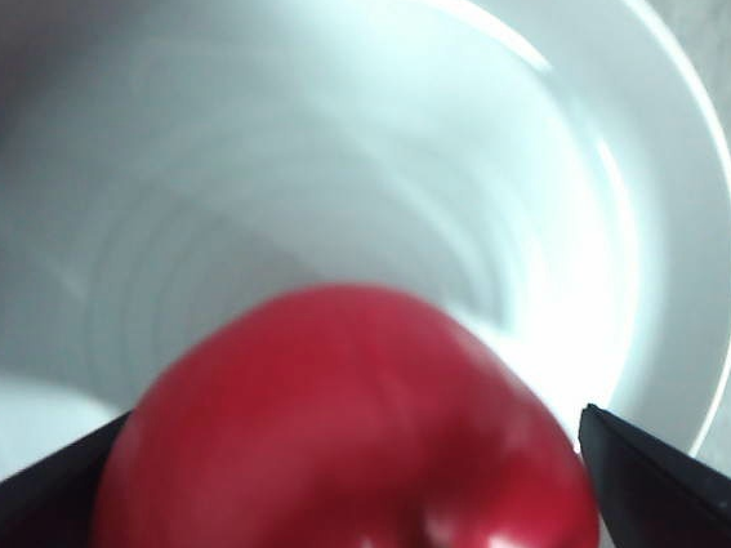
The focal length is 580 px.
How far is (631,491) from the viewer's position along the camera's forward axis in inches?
3.95

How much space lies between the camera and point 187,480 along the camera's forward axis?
0.075 meters

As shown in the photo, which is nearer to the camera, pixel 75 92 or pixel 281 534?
pixel 281 534

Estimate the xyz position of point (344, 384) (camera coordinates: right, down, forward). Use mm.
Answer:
(-3, 15, 80)

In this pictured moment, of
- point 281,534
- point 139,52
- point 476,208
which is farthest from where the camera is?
point 476,208

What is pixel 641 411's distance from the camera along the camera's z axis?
14.7 centimetres

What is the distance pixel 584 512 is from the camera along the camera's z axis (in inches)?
3.42

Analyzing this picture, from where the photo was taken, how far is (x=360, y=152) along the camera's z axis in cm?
12.4

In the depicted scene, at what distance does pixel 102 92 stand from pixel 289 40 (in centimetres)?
3.7

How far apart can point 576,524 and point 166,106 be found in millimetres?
102

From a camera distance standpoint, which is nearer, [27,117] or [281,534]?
[281,534]

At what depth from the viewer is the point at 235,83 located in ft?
0.378

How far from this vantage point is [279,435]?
7.6 centimetres

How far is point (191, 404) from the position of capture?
82mm

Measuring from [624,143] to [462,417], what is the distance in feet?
0.251

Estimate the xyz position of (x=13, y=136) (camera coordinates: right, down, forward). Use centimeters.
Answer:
(-6.6, -2.6, 11.1)

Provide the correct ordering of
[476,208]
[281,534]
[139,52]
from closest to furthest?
[281,534]
[139,52]
[476,208]

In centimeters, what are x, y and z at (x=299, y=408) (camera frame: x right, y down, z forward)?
(-0.9, 1.8, 7.8)

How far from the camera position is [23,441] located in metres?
0.131

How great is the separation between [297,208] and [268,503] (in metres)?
0.069

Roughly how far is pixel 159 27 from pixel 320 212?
4.6cm

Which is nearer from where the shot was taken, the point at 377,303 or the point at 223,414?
the point at 223,414

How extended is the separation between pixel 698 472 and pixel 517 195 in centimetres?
6.6
